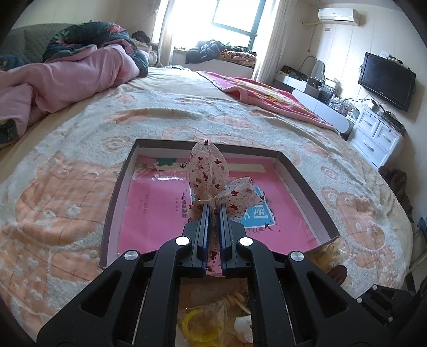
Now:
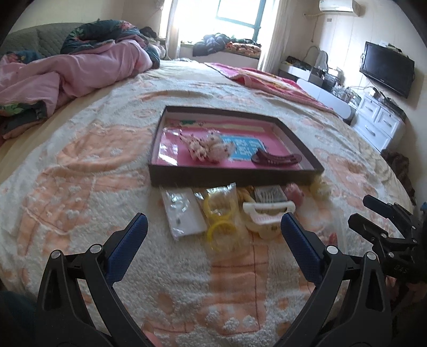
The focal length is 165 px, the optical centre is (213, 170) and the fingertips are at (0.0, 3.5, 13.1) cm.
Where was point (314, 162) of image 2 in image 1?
[328, 223]
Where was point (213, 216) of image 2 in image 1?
[194, 338]
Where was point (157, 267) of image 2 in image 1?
out of view
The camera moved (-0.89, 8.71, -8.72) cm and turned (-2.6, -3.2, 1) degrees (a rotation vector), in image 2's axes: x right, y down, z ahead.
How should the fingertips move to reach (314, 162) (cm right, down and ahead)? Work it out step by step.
In image 1: (328, 223)
Lens distortion: too large to triangulate
Depth by eye ≈ 28.4 cm
Right of the camera ≈ 20.3 cm
Down from the camera ≈ -1.5 cm
Offset = (right, down, depth) − fingertips = (20.3, -1.5, 28.4) − (0.0, 3.5, 13.1) = (20.3, -5.0, 15.3) cm
Would the fingertips close on that exact spot? no
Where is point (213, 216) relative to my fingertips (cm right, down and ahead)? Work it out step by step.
In image 1: (194, 338)
Lens distortion: too large to triangulate
Depth by eye ≈ 17.2 cm
Right of the camera ≈ 0.1 cm
Down from the camera ≈ 5.0 cm
Offset = (right, down, depth) − fingertips = (0.1, 5.0, 17.2) − (0.0, 3.5, 13.1) = (0.1, 1.5, 4.1) cm
Would the fingertips close on that exact spot? no
